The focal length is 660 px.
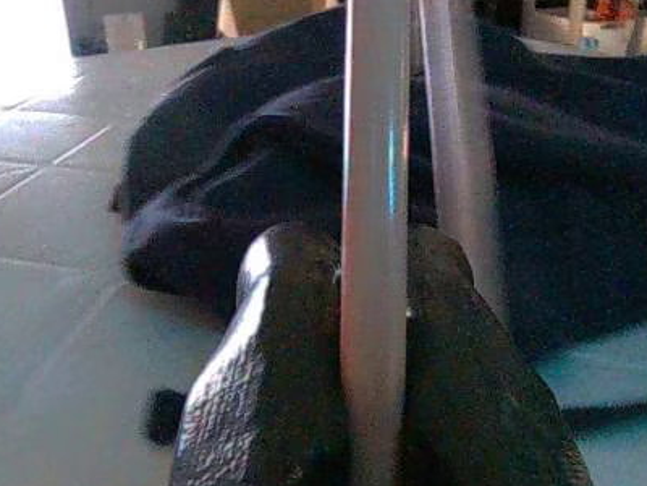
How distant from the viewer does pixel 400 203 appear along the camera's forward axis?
68mm

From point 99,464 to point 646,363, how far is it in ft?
0.512

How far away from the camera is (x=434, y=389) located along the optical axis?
6.1 centimetres

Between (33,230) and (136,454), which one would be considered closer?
(136,454)

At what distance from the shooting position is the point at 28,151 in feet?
1.248

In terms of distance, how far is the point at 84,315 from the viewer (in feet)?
0.748

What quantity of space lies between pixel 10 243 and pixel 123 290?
0.240ft

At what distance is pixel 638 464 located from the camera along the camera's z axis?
0.542 ft

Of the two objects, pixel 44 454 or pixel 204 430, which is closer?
pixel 204 430

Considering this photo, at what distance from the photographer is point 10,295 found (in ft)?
0.790

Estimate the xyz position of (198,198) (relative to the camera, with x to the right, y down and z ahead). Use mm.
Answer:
(-41, -15, 215)

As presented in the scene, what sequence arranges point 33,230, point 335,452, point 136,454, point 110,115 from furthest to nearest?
point 110,115 > point 33,230 > point 136,454 > point 335,452

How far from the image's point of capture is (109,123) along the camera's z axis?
0.417m

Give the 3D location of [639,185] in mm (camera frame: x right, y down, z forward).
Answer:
(98, -18, 205)

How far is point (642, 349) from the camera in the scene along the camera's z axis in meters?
0.201

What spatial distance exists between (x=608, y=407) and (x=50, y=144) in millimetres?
334

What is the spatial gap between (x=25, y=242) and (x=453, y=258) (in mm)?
245

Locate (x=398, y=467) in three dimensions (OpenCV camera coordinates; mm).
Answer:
(7, 21, 63)

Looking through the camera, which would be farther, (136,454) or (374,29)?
(136,454)

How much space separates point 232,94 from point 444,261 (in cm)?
24.2

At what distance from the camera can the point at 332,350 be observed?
0.216 ft

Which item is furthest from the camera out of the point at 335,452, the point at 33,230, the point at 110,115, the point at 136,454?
the point at 110,115

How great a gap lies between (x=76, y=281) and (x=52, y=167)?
0.132m
